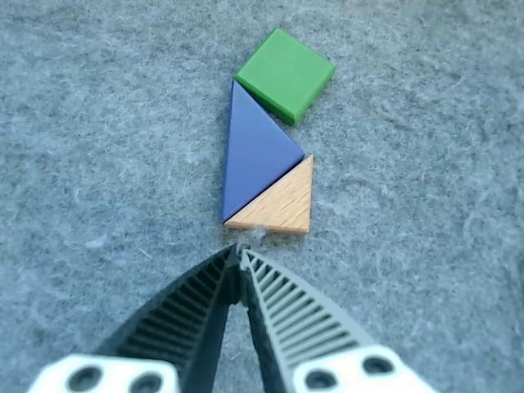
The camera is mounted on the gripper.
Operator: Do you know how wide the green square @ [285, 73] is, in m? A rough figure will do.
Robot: 0.03 meters
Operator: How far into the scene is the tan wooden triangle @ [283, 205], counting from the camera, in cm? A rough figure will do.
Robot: 15 centimeters
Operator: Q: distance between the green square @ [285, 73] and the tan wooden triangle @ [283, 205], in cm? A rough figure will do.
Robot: 6 centimeters
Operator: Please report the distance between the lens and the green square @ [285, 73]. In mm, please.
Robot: 169 millimeters
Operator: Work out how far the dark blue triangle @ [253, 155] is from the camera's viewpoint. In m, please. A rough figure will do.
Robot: 0.16 meters
